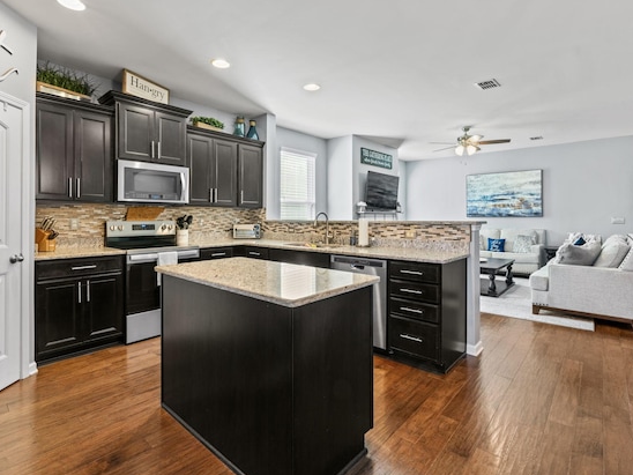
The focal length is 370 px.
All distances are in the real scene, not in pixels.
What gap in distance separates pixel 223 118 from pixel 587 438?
16.5ft

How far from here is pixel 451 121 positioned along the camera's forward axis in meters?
5.85

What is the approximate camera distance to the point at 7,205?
2587 millimetres

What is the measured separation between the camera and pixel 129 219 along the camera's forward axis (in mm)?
4064

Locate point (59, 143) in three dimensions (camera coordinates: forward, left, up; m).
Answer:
(3.19, 2.25, 0.82)

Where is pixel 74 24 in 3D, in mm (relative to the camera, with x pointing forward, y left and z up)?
(2865, 1906, 1674)

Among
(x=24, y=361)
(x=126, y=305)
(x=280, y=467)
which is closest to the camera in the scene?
(x=280, y=467)

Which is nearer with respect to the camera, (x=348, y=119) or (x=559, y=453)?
(x=559, y=453)

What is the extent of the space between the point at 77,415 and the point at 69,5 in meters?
2.78

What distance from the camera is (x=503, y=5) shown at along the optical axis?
2622mm

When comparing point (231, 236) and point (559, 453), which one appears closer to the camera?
point (559, 453)

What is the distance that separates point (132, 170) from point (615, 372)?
4.56 meters

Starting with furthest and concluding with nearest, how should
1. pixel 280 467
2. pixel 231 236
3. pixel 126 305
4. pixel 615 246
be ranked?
1. pixel 231 236
2. pixel 615 246
3. pixel 126 305
4. pixel 280 467

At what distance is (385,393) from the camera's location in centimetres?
254

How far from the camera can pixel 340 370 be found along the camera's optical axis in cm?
173

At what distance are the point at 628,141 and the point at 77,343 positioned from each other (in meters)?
9.36

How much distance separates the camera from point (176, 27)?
2.90 metres

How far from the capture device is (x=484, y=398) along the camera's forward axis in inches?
97.2

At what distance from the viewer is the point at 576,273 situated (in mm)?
4161

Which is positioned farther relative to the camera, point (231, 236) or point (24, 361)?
point (231, 236)

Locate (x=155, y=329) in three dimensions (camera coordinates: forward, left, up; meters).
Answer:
(3.67, 1.62, -0.93)

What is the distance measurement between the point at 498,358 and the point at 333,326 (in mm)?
2166

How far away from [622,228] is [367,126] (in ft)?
18.2
